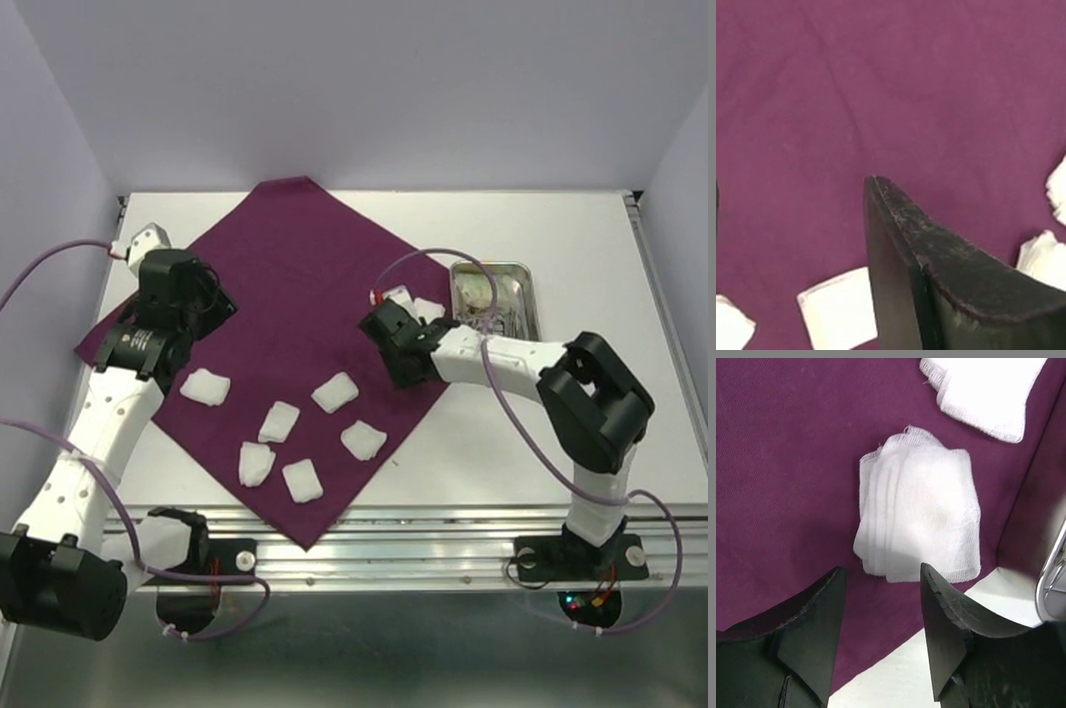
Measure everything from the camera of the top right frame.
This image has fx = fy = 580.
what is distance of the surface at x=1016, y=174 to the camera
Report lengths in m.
0.480 m
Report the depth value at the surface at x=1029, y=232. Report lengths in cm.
49.2 cm
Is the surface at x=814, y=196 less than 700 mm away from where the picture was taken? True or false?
true
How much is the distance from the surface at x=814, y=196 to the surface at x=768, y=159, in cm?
4.1 cm
